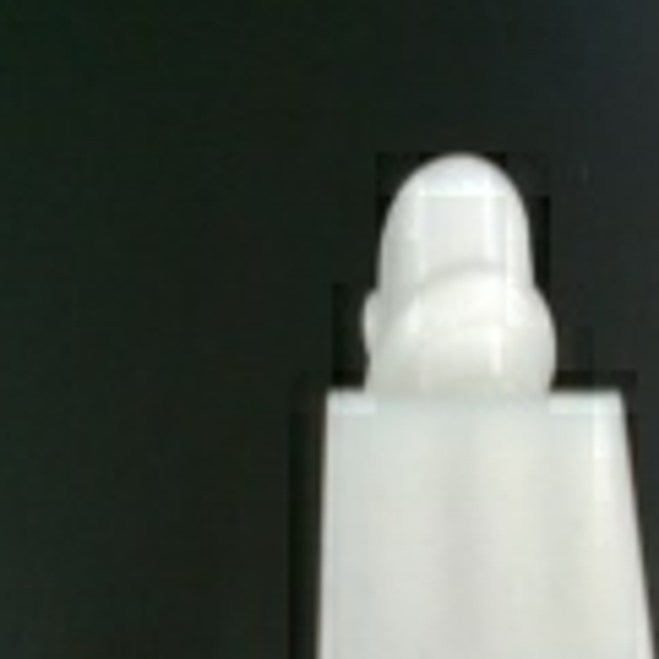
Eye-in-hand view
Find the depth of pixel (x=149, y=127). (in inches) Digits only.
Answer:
8.2
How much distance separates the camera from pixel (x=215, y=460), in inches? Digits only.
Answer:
7.1
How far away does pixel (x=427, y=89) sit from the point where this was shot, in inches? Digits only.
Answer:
8.2
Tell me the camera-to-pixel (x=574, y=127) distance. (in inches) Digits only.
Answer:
8.0
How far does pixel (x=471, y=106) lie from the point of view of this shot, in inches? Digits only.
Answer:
8.1
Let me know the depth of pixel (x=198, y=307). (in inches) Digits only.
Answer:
7.5
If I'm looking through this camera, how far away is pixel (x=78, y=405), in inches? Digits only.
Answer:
7.3
